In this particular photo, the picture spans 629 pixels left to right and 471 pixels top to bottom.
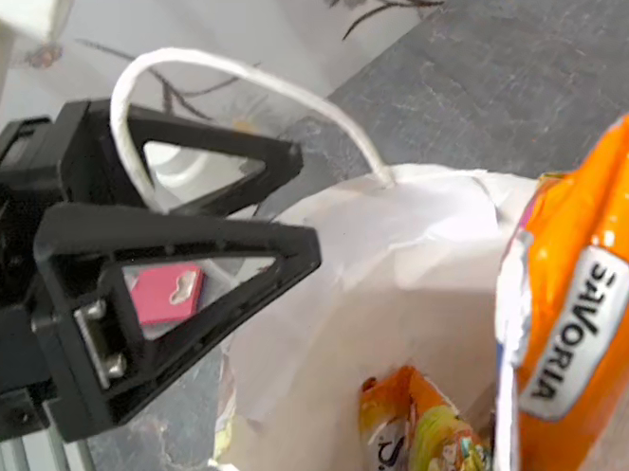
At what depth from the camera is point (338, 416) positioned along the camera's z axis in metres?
0.33

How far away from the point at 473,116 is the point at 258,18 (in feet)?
0.75

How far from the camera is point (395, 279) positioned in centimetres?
31.5

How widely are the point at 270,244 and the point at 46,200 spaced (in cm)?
7.3

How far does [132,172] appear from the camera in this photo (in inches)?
11.25

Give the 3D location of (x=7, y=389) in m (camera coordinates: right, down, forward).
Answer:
(-0.085, 0.041, 0.234)

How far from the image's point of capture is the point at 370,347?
33.5 cm

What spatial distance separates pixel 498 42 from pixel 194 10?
0.924ft

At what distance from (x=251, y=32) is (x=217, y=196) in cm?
38.9

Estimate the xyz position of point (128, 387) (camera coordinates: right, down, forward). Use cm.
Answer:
(-5.2, 4.2, 23.3)

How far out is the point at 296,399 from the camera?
0.30 metres

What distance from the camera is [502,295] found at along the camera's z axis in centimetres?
9.3

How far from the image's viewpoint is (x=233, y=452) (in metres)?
0.26

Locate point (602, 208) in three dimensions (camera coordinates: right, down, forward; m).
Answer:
(0.042, -0.003, 0.087)

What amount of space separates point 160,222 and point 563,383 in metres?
0.16

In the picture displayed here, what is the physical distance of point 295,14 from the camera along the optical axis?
660mm

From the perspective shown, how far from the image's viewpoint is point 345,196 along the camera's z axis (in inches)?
11.09
